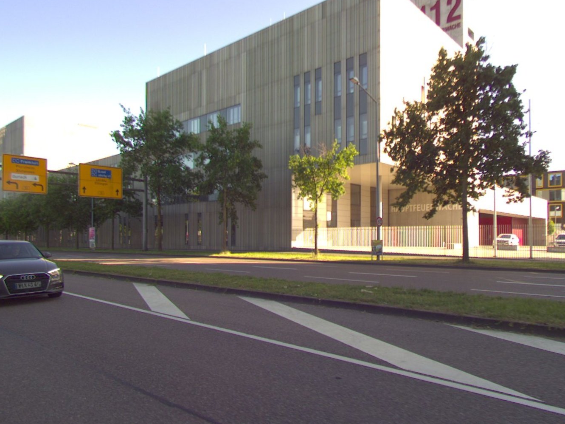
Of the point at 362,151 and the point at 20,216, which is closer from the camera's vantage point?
the point at 362,151

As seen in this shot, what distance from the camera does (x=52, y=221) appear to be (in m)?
62.3

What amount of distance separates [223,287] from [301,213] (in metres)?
30.1

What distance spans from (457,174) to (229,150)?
1982cm

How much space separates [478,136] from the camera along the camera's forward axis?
23205 mm

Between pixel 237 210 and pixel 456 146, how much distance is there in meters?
25.9

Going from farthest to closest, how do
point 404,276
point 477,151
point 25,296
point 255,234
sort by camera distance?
point 255,234, point 477,151, point 404,276, point 25,296

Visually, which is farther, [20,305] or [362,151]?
[362,151]

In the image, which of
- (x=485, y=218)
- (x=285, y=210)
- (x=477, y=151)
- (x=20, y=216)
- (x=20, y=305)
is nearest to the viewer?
(x=20, y=305)

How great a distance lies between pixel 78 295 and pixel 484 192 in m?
22.6

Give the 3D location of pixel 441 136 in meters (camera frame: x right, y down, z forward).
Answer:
(8.79, -4.05, 23.01)

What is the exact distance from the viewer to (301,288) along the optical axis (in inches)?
377

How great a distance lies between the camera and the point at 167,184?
4006 centimetres

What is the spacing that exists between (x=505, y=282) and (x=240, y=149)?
27776mm

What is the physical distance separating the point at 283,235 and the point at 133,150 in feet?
56.0

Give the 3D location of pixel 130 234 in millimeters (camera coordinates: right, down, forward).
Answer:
(-20965, 3046, 60385)

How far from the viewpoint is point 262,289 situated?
9.78m

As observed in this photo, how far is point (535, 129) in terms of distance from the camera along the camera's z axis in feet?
61.4

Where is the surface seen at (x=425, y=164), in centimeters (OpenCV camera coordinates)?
(751, -243, 2182)

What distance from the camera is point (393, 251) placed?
109 feet

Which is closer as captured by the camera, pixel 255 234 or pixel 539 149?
pixel 539 149

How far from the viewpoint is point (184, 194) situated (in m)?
43.9

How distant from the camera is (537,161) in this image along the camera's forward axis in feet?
67.9
